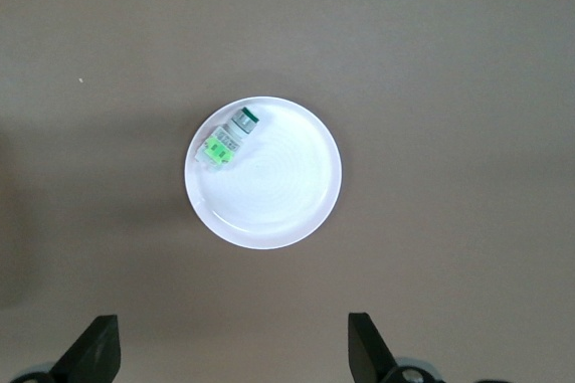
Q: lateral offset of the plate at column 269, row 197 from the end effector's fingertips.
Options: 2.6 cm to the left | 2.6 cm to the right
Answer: 2.6 cm to the right
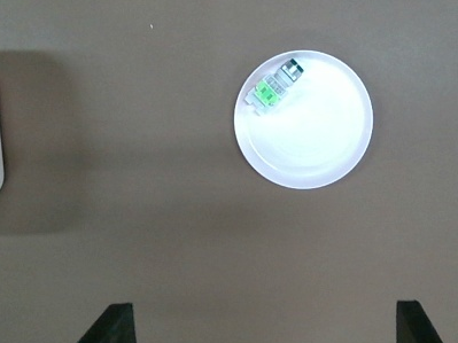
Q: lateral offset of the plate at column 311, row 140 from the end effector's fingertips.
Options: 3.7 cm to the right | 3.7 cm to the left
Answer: 3.7 cm to the right
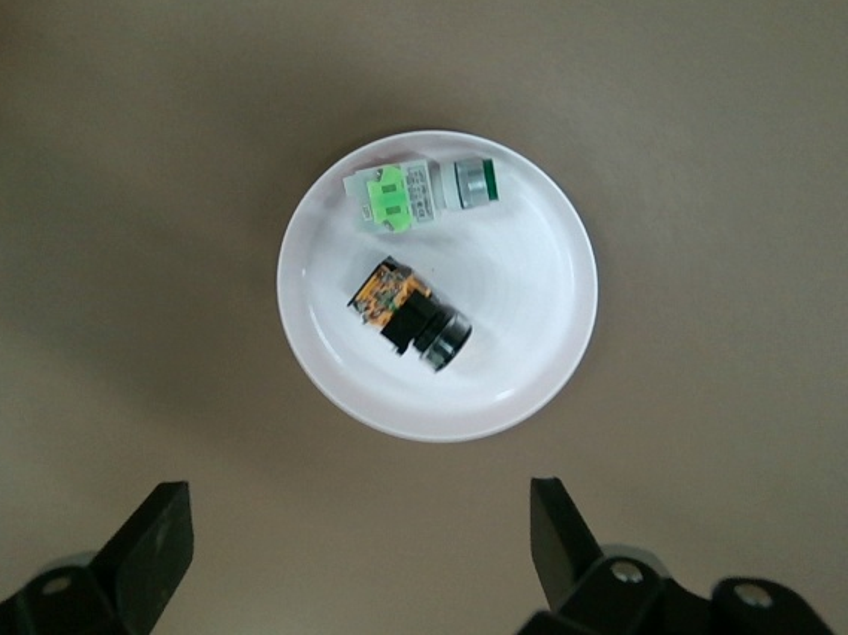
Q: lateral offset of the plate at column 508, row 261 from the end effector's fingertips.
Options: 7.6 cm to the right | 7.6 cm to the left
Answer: 7.6 cm to the right
